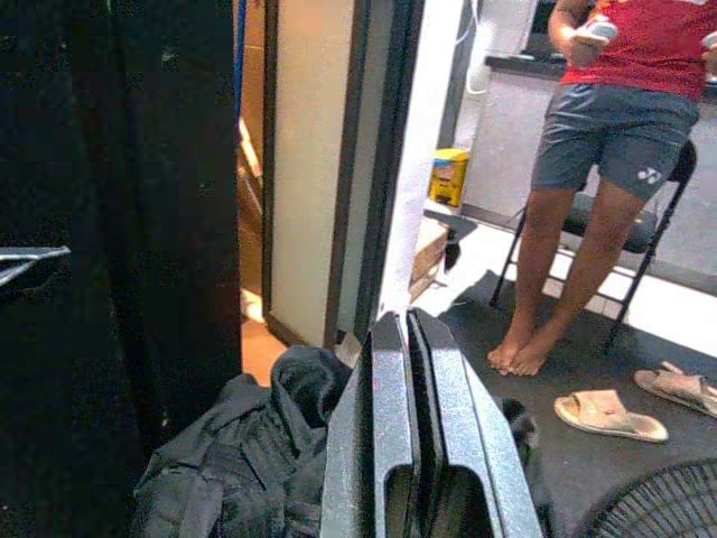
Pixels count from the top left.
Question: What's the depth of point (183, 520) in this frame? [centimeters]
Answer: 30.2

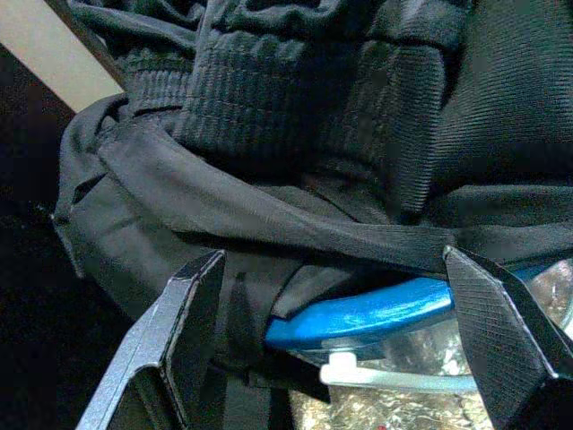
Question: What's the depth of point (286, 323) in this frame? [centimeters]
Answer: 12.5

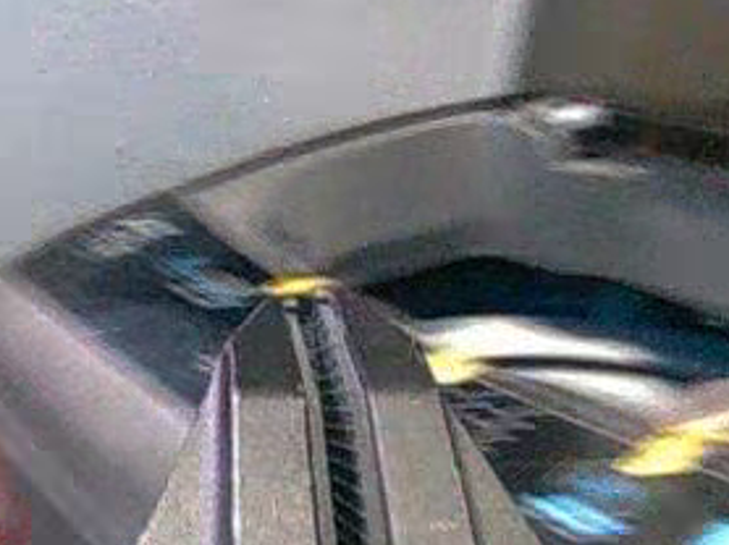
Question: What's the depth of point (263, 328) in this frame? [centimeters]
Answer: 9.6

